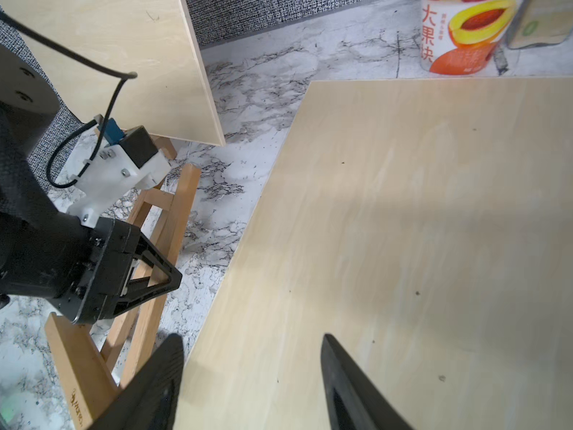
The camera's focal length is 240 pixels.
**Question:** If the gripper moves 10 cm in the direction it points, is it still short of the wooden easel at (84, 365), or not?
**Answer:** No

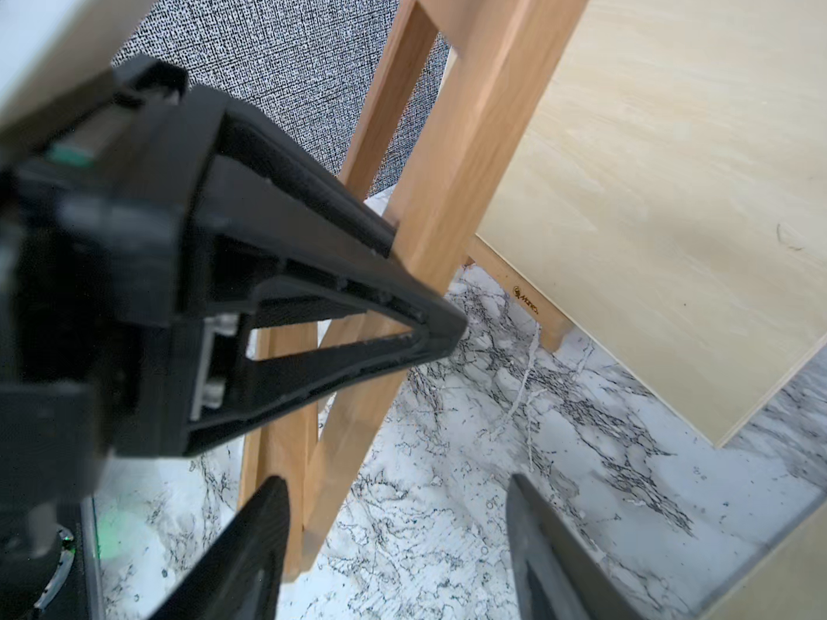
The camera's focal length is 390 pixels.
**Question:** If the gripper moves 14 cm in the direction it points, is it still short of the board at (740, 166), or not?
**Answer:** Yes

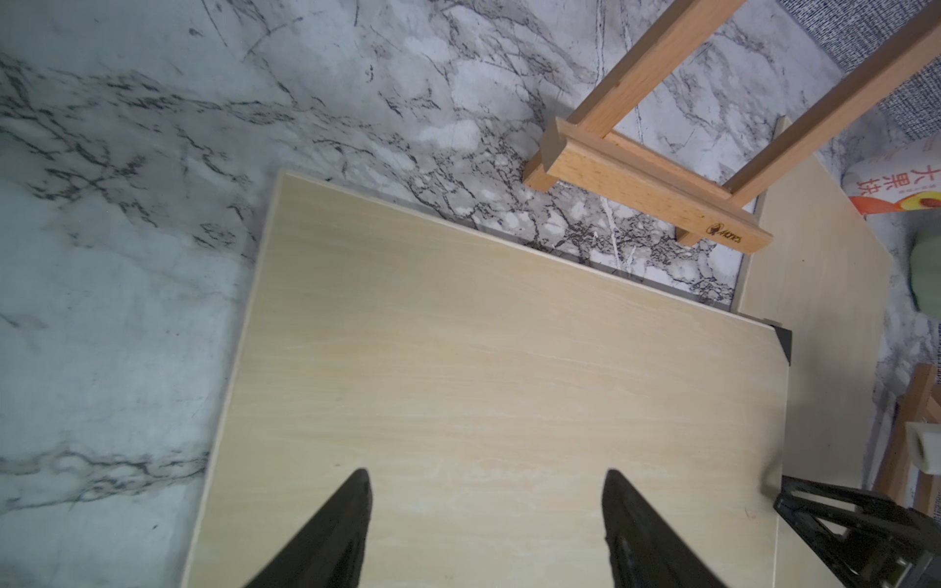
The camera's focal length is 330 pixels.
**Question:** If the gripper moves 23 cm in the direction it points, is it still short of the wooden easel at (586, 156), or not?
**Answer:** No

